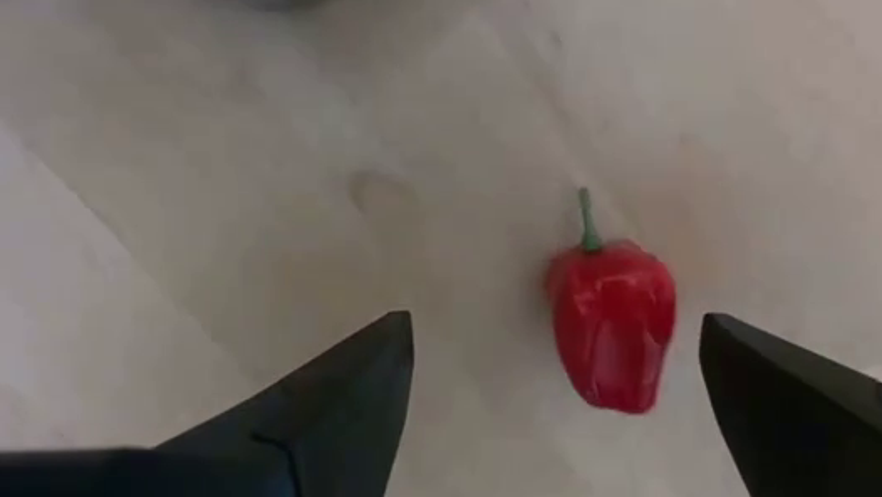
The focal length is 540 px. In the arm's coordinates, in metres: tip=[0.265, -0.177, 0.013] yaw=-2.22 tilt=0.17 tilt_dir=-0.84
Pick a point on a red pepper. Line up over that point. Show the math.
Red pepper: at (609, 284)
Spot straight below the gripper: (556, 324)
Error right in the picture ≈ 0.011 m
Error up in the picture ≈ 0.009 m
Picture right, in the arm's axes = (cos(yaw), sin(yaw)) = (cos(-2.22), sin(-2.22)) = (-0.605, -0.797)
Picture up, in the arm's axes = (-sin(yaw), cos(yaw)) = (0.797, -0.605)
Move = error right × picture right + error up × picture up = 0.011 × (-0.605, -0.797) + 0.009 × (0.797, -0.605) = (0.001, -0.014) m
Target = tip + move = (0.265, -0.177) + (0.001, -0.014) = (0.266, -0.191) m
Length of the move = √(0.001² + (-0.014)²) = 0.014 m
Lined up before the move (within 0.02 m)? 0.014 < 0.02, so yes
